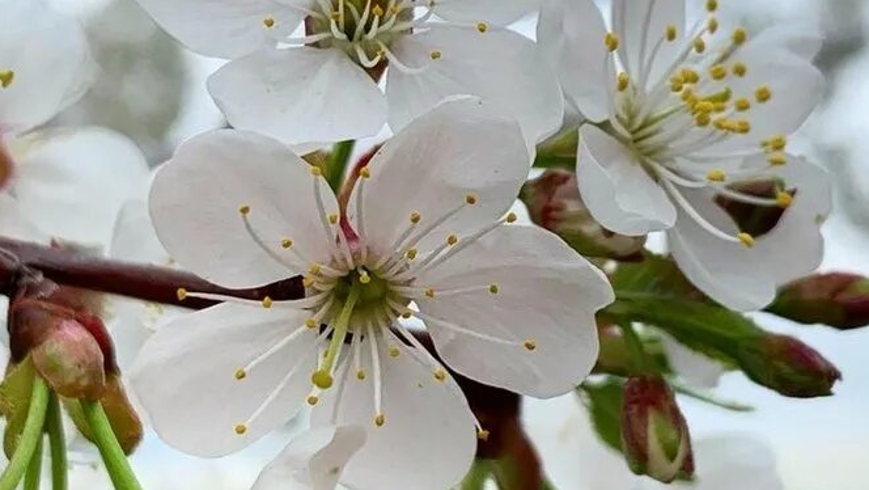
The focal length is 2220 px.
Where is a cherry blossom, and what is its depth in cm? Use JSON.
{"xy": [365, 295], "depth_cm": 15.2}
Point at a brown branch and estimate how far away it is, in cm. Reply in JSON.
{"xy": [5, 253], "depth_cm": 15.6}
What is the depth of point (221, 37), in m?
0.157
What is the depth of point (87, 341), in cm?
14.7
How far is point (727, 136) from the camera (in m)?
0.165
